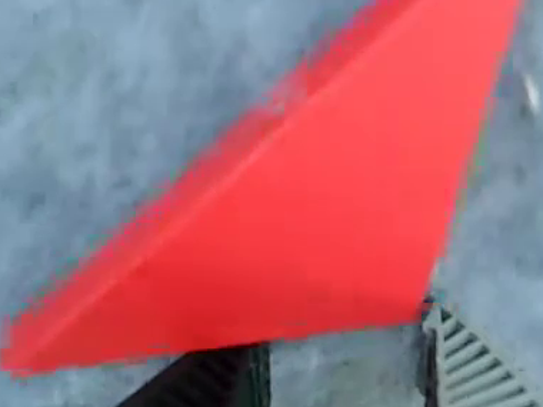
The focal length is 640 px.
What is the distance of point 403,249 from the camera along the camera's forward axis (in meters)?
0.117

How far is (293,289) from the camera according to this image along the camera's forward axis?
115 mm

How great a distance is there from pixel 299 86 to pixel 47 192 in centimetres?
4.3

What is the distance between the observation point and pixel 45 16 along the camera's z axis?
0.300 feet

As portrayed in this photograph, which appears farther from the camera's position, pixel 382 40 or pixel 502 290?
pixel 502 290

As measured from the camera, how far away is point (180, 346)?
0.375ft

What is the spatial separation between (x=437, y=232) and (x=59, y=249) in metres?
0.066

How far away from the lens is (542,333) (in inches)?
5.51

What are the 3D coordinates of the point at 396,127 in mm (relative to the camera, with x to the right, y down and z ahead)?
(20, -12, 103)

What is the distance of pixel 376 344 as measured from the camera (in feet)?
0.423

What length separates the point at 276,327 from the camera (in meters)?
0.119

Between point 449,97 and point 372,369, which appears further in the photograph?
point 372,369

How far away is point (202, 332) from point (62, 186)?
34mm

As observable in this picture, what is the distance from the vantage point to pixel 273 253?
0.110 m

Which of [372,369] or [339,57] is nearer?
[339,57]

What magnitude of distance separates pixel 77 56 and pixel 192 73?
0.053 feet

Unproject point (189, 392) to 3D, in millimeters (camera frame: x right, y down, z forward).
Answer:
(-13, 31, 105)
